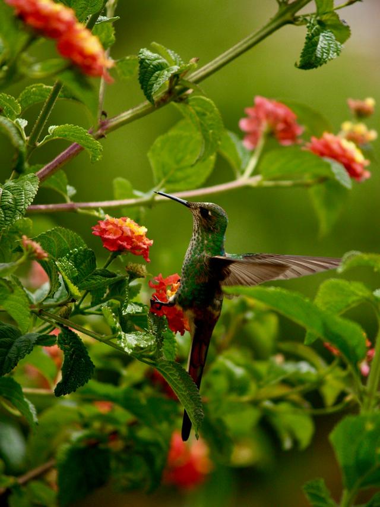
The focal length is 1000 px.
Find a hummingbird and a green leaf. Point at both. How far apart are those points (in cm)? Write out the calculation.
Hummingbird: pixel (218, 276), depth ~ 47.5 cm
Green leaf: pixel (311, 318), depth ~ 40.9 cm
Difference in the image plane ~ 3.9 cm
Depth difference = 47.5 - 40.9 = 6.6 cm
Distance = sqrt(difference in the image plane**2 + depth difference**2) = sqrt(3.9**2 + 6.6**2) = 7.7 cm
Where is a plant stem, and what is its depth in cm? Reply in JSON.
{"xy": [161, 200], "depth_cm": 51.7}
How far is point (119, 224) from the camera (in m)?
0.418
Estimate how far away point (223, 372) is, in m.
0.566
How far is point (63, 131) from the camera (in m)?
0.396
